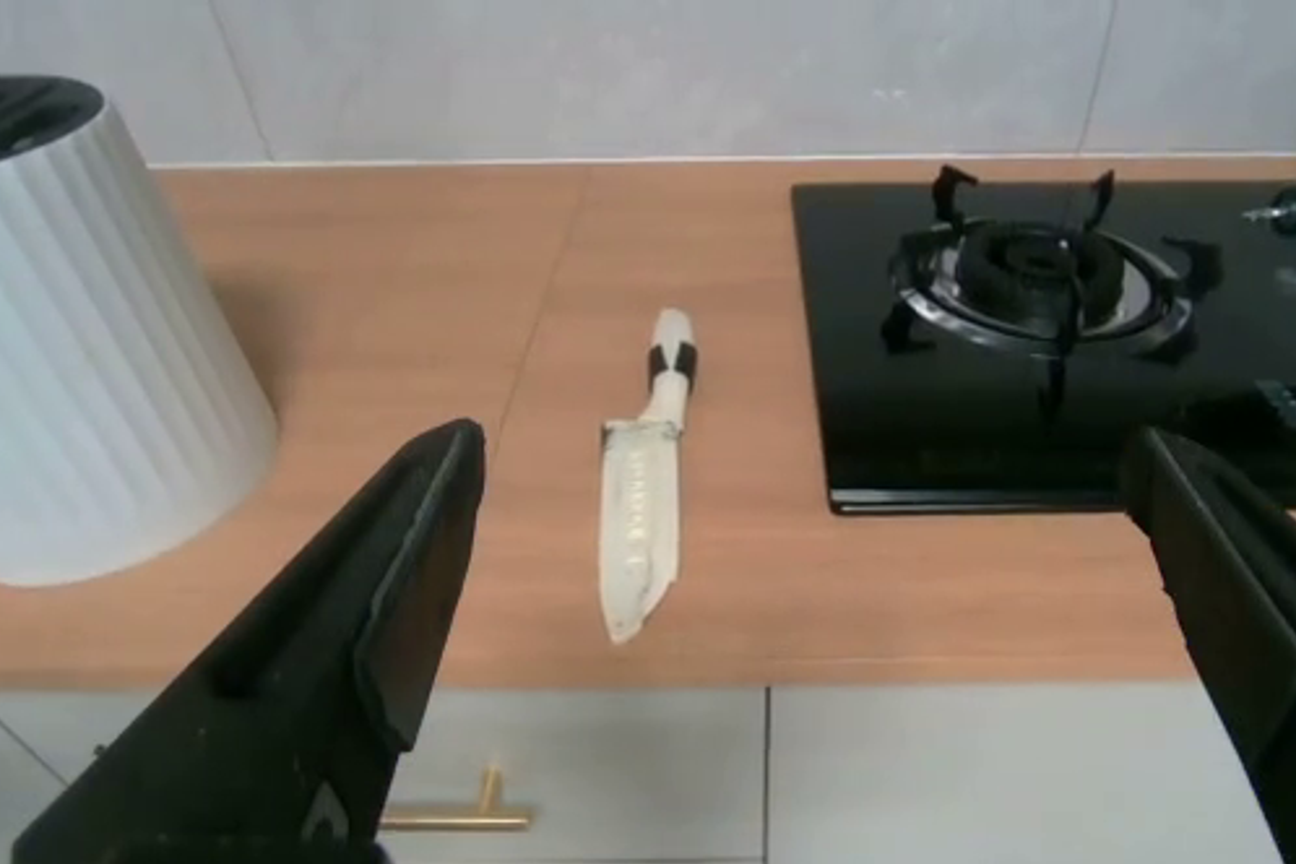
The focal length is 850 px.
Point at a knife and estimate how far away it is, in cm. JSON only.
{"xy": [641, 508], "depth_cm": 44.1}
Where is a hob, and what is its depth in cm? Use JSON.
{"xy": [1167, 339], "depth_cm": 56.9}
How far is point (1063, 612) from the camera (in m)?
0.41
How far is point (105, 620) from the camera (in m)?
0.41
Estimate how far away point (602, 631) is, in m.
0.40
